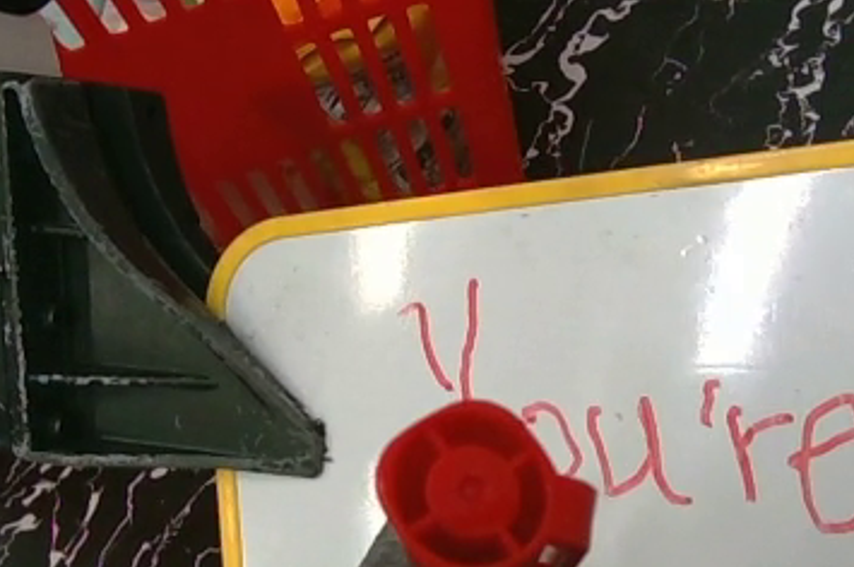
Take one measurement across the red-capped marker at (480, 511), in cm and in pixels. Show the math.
True size ≈ 1.2 cm
Opposite edges: (407, 549), (558, 473)
Apparent size = √((558 − 407)² + (549 − 473)²) = 169 px
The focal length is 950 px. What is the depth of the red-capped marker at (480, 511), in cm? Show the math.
Distance from the camera = focal length × true size ÷ apparent size = 950 × 1.2 ÷ 169 = 6.7 cm
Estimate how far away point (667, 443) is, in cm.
22.8
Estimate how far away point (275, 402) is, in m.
0.25
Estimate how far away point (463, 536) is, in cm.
6.8
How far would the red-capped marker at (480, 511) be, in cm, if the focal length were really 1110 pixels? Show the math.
Distance from the camera = focal length × true size ÷ apparent size = 1110 × 1.2 ÷ 169 = 7.9 cm
